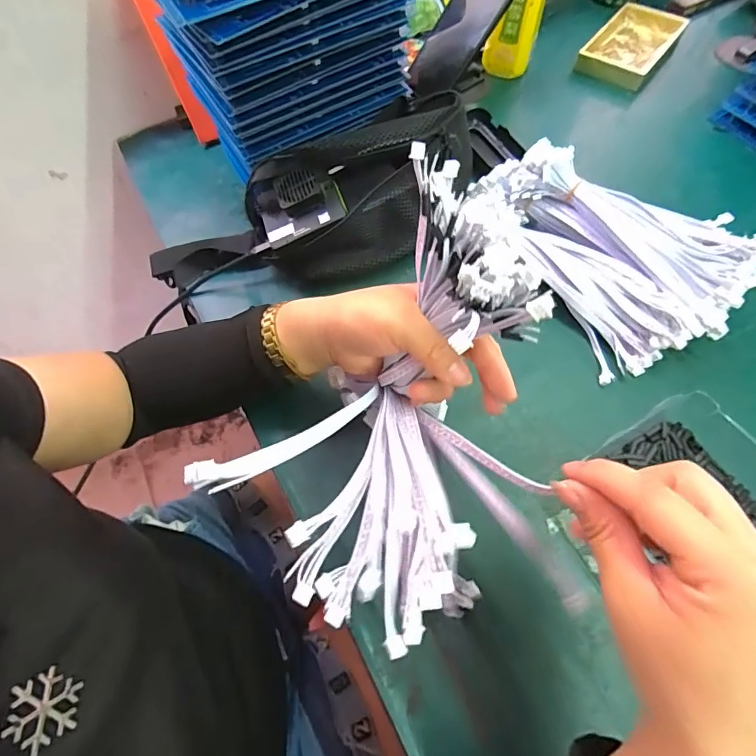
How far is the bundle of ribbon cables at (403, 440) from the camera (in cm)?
26.4
